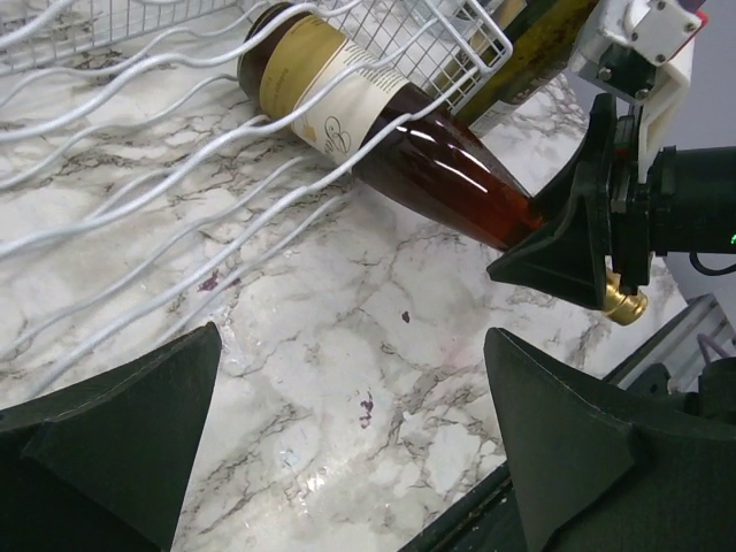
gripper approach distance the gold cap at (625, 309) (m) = 0.092
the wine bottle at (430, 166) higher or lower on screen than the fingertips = higher
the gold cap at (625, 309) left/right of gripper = right
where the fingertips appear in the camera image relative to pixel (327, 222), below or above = below
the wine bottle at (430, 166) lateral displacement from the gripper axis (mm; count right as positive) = 45
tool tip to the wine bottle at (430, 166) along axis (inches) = 6.5
